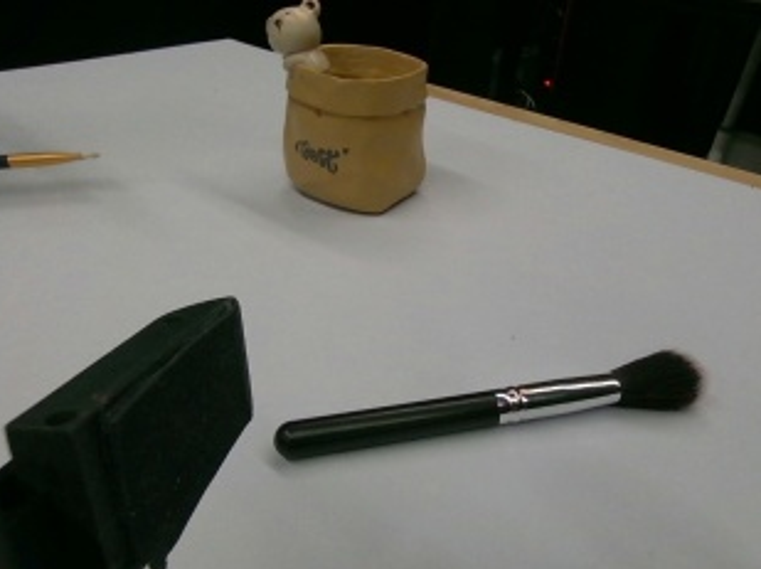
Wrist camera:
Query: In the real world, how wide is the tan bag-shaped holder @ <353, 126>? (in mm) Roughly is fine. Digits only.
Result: 78
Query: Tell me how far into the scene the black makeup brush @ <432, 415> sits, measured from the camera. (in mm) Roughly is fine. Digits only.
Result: 179
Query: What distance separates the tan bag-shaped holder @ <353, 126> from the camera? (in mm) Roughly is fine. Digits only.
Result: 281
